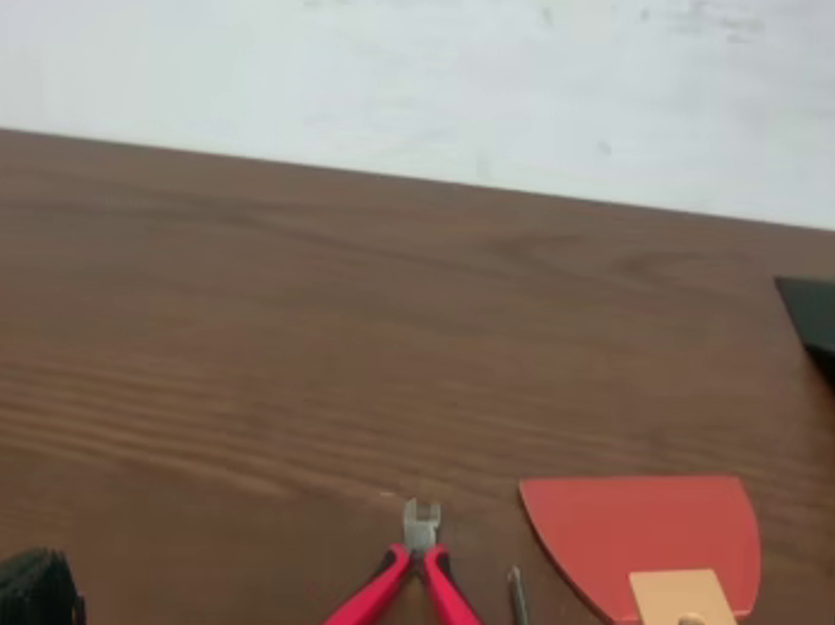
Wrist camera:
**Question:** For a narrow frame that holds only half the photo, right or left, which half should go in so the orange scraper at (653, 542) is included?
**Answer:** right

**Question:** A puck slides from the orange scraper at (653, 542) horizontally toward the right border of the image. Will it go over the image's central vertical line?
**Answer:** no

